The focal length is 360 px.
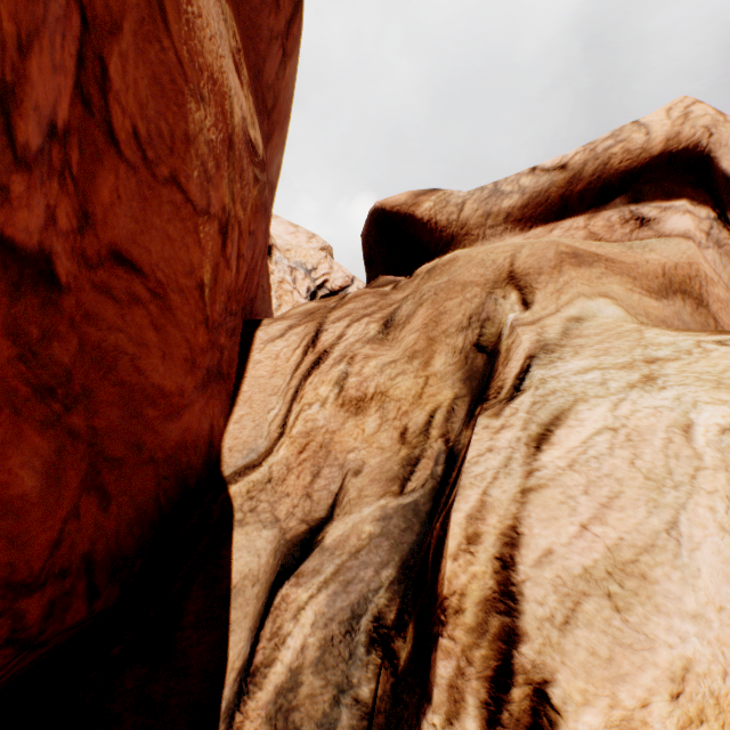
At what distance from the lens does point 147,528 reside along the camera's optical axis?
3.81 metres

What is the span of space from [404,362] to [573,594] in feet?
10.9

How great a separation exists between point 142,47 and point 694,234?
7.47 metres

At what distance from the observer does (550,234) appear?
6.79 metres

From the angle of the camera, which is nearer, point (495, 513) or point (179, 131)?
point (495, 513)

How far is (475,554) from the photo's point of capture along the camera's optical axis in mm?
2334

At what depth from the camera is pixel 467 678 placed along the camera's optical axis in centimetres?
205

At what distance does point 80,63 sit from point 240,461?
167 inches

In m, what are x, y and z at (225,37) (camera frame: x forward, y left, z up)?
(4.20, 1.61, 3.77)

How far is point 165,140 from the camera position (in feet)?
10.4

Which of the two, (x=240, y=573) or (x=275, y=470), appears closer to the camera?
(x=240, y=573)

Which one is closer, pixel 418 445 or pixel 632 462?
pixel 632 462

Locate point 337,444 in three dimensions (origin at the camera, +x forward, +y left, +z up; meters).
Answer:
(4.84, 0.37, -1.05)

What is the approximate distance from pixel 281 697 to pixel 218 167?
16.6 feet

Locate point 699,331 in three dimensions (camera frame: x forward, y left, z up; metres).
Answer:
(4.22, -3.87, 0.39)

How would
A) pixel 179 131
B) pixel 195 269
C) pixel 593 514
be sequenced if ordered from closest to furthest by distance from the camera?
pixel 593 514
pixel 179 131
pixel 195 269

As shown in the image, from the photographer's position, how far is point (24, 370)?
7.20ft

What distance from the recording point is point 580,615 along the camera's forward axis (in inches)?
73.7

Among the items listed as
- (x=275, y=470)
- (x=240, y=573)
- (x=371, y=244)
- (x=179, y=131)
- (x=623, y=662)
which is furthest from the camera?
(x=371, y=244)

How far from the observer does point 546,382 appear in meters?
3.24

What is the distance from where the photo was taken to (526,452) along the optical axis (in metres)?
2.67

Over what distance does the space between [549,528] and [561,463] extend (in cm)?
50

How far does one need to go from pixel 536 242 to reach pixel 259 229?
432cm
